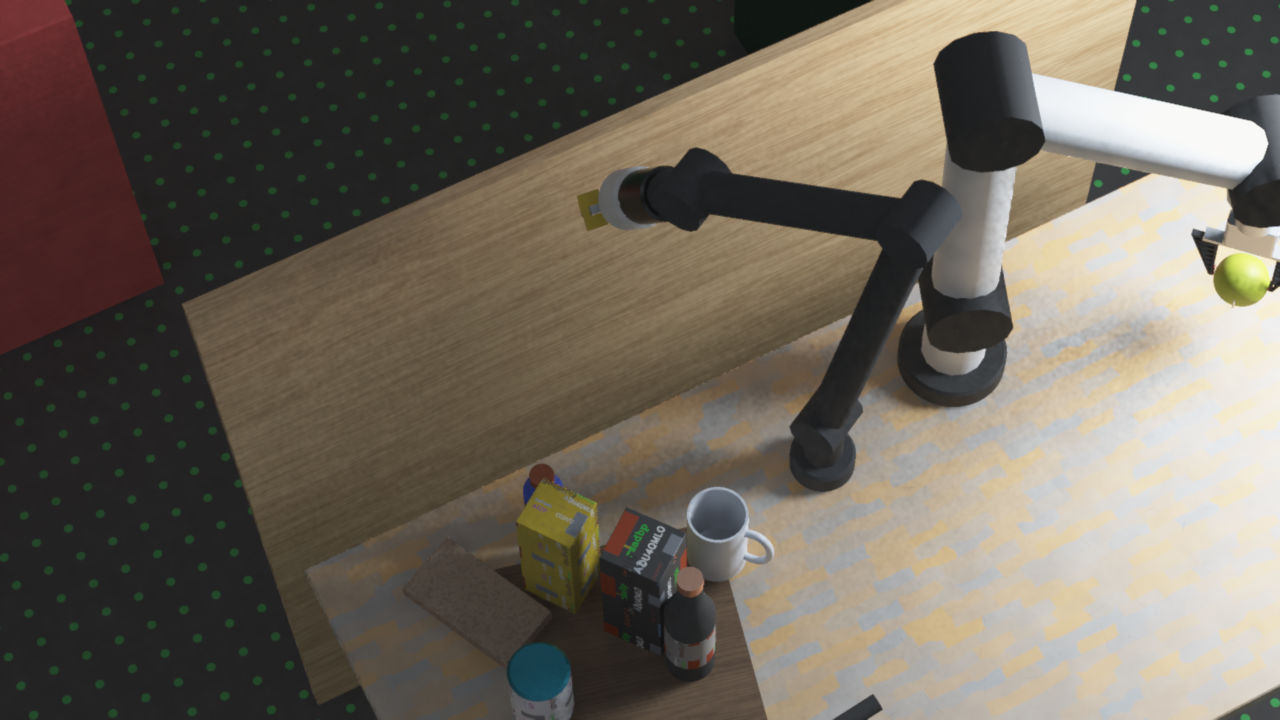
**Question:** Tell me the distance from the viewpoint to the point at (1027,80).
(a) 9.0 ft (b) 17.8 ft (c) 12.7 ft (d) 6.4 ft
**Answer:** (a) 9.0 ft

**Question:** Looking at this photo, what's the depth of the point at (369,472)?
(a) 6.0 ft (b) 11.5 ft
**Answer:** (b) 11.5 ft

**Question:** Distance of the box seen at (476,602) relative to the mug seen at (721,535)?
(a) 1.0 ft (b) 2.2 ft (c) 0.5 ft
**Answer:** (a) 1.0 ft

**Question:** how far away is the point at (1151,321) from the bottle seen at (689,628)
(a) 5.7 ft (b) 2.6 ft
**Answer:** (b) 2.6 ft

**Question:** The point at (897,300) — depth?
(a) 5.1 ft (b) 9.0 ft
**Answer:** (b) 9.0 ft

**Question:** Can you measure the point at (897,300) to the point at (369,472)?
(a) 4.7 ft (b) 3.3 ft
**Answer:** (b) 3.3 ft

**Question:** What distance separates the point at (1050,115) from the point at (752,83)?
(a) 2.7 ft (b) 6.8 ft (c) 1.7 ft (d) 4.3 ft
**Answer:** (c) 1.7 ft

